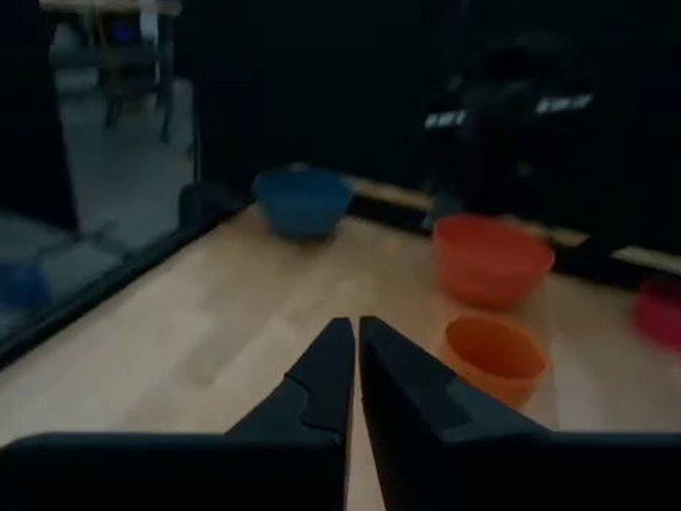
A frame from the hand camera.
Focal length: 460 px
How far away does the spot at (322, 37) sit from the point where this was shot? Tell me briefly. Roughly 125.3 centimetres from the viewpoint.
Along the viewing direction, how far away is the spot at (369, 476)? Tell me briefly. About 35.1 centimetres from the camera.
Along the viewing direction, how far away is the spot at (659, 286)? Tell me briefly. Somewhere near 62.2 centimetres.
